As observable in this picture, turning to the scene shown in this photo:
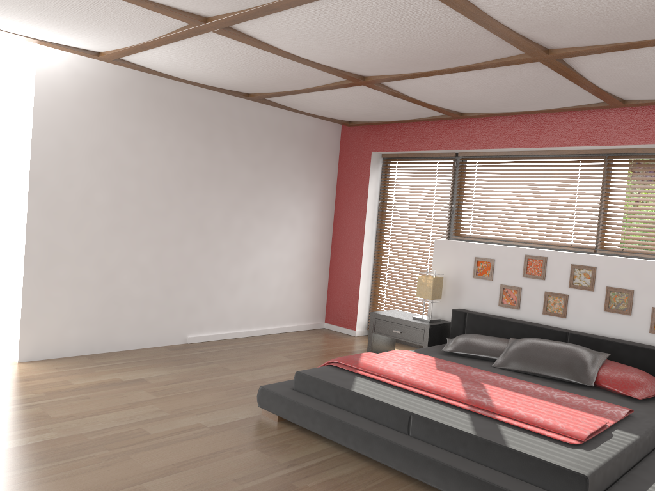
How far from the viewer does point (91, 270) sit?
4729mm

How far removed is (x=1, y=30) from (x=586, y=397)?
441 centimetres

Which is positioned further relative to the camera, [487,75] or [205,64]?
[205,64]

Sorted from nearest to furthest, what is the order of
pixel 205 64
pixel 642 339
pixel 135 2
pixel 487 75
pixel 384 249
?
pixel 135 2
pixel 487 75
pixel 205 64
pixel 642 339
pixel 384 249

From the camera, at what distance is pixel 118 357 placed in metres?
4.78

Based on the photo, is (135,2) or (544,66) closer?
(135,2)

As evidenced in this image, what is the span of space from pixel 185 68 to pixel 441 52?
1.94 m

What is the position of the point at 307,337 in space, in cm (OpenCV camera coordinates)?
(-21, 101, 618)

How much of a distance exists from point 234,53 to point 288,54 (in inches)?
14.6

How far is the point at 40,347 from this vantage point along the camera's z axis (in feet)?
14.7

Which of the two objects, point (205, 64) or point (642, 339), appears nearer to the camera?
point (205, 64)

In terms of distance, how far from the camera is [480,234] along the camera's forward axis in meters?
5.62

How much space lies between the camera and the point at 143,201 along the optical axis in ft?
16.4

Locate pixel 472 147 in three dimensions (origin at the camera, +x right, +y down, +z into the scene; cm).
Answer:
(141, -95, 551)

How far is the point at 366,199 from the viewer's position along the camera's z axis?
643 centimetres

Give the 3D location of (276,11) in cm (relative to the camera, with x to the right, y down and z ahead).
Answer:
(-27, -122, 296)

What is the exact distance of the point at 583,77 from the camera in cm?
368

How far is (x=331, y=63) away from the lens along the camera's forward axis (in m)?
3.84

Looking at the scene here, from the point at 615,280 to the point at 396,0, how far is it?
3.03 metres

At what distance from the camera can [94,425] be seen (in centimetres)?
329

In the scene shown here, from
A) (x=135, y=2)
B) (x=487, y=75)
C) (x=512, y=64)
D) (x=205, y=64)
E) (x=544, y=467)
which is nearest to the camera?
(x=544, y=467)

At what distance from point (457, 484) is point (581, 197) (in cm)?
321

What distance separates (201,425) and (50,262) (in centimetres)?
202
